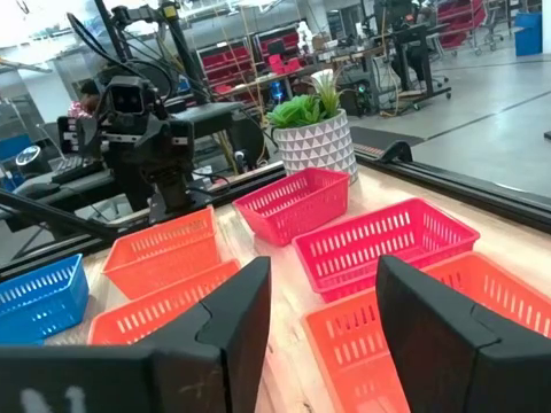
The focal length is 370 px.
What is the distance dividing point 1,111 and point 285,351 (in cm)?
445.7

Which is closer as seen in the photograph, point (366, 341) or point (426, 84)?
point (366, 341)

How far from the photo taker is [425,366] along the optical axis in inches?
2.88

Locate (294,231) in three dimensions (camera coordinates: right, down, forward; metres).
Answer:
(0.028, 0.036, 0.534)

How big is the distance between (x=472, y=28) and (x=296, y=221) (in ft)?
16.470

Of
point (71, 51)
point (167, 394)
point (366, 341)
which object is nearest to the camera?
point (167, 394)

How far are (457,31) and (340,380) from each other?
5.126 m

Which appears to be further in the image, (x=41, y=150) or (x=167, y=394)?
(x=41, y=150)

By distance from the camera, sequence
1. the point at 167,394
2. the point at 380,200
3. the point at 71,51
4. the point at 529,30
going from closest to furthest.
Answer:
the point at 167,394
the point at 380,200
the point at 71,51
the point at 529,30

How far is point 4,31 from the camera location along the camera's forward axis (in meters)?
3.488

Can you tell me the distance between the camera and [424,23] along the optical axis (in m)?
3.922

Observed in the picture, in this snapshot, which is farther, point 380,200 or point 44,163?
point 44,163

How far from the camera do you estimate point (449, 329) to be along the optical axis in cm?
6.4

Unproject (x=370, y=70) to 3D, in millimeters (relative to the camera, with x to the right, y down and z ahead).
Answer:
(1078, -1540, 4136)

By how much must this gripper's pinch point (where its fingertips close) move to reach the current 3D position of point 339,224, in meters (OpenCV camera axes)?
(0.058, 0.001, 0.308)

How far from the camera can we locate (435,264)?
294 millimetres

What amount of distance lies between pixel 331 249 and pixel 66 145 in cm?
40.9

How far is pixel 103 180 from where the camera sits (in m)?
1.083

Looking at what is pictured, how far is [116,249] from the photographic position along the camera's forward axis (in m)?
0.558

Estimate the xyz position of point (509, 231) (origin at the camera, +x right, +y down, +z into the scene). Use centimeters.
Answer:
(27.1, 2.9, 41.4)

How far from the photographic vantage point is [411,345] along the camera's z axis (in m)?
0.079

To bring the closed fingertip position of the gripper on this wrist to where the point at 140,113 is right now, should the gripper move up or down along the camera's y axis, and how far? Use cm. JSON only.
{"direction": "up", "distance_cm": 16.0}

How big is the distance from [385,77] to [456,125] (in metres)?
1.178

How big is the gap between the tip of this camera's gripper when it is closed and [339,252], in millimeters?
320

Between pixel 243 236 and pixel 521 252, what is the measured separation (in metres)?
0.384

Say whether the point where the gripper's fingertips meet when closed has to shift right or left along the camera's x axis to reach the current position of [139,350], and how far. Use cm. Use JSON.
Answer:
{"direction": "left", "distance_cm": 2.7}

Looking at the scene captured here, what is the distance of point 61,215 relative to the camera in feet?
2.379
